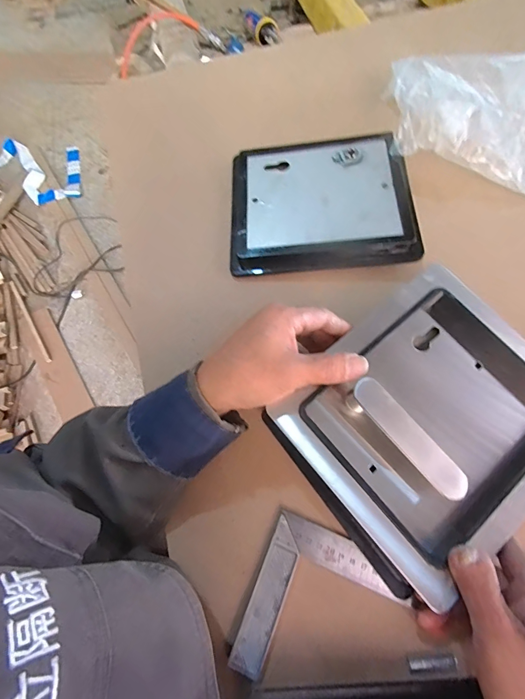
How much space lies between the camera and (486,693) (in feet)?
0.722

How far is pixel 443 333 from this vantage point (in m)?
0.347

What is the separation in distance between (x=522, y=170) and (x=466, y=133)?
86 millimetres

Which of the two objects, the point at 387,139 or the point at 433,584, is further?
the point at 387,139

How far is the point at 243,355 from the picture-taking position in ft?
0.919

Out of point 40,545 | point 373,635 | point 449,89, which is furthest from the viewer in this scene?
point 449,89

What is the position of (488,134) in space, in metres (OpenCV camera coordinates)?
(0.265, -0.253, 0.427)

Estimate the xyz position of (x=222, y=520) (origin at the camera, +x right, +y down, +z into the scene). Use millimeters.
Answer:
(-37, 158, 337)

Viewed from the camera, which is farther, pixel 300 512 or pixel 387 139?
pixel 387 139

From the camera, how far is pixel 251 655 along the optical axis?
0.291m

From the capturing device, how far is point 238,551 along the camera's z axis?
327 mm

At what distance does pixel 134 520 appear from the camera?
30.4cm

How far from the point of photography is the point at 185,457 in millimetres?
294

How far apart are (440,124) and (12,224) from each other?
7.272 feet

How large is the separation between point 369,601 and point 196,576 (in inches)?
5.85

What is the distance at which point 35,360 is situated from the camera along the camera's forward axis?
1652mm

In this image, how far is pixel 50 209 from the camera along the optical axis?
200.1 cm

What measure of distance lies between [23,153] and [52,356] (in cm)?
136.7

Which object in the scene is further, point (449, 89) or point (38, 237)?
point (38, 237)

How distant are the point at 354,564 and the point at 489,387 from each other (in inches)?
7.80

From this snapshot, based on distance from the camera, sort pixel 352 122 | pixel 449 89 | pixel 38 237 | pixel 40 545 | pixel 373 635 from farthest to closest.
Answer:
pixel 38 237 > pixel 352 122 > pixel 449 89 > pixel 373 635 > pixel 40 545

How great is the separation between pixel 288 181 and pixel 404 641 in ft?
1.576

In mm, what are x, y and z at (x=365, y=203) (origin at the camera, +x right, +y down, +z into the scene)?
(119, -170, 423)
